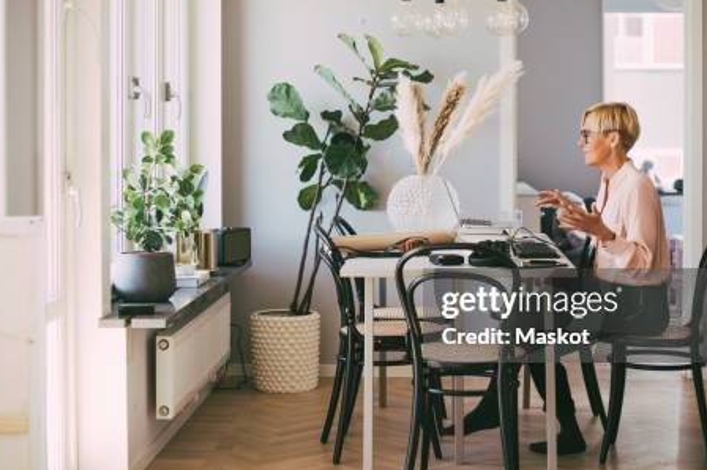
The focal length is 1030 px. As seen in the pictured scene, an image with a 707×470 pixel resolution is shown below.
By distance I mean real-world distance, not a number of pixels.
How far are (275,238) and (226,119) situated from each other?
0.71 m

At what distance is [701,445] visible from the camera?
4.35 meters

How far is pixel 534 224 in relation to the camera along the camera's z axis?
6975 mm

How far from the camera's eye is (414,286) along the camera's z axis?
3355mm

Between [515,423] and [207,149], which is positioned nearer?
[515,423]

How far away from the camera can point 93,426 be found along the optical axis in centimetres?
369

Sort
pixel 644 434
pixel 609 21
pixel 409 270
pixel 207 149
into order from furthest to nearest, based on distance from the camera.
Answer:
1. pixel 609 21
2. pixel 207 149
3. pixel 644 434
4. pixel 409 270

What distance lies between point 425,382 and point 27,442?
1437 mm

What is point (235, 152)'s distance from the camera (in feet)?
18.6

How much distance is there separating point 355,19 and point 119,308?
2.53m

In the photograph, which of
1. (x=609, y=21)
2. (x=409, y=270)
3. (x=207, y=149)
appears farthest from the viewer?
(x=609, y=21)

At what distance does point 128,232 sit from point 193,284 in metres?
0.57

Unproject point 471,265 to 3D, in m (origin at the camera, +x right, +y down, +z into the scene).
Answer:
(0.40, 0.10, 3.52)

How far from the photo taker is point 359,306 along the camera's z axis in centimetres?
453

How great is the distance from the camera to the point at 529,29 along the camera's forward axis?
899 centimetres

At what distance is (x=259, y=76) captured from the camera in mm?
5651

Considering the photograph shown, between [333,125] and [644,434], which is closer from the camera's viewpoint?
[644,434]

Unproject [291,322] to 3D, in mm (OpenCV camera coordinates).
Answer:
(-323, 453, 5341)

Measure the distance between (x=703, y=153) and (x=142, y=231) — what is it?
325cm

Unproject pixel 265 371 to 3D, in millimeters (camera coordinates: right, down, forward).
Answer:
(-454, 707, 5353)

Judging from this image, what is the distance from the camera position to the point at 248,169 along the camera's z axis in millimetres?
5671

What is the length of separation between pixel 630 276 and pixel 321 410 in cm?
174

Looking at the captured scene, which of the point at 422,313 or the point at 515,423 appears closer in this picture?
the point at 515,423
